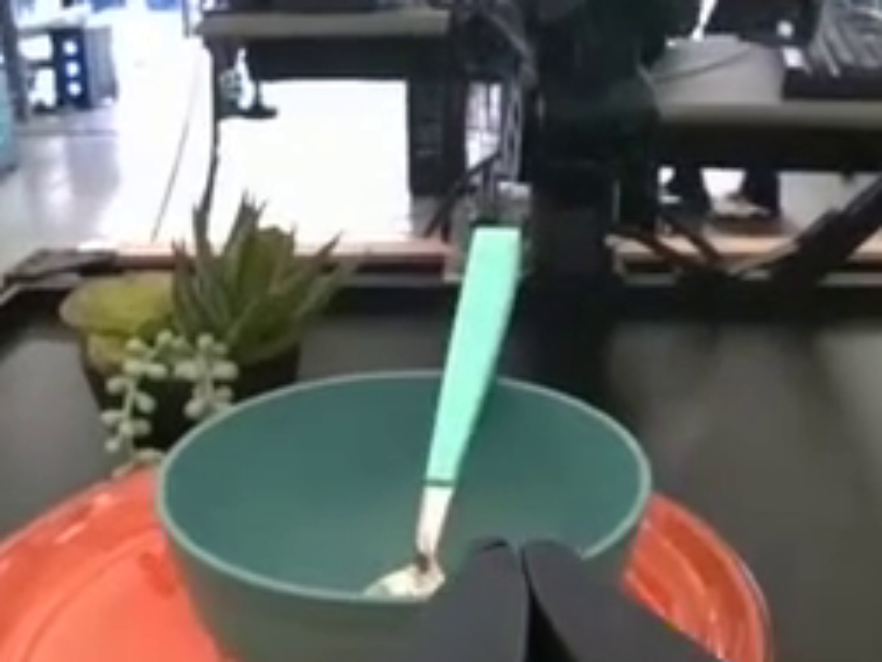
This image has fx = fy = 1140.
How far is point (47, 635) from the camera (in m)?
0.379
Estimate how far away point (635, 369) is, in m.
0.627
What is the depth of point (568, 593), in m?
0.092
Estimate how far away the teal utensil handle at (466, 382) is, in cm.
42.9
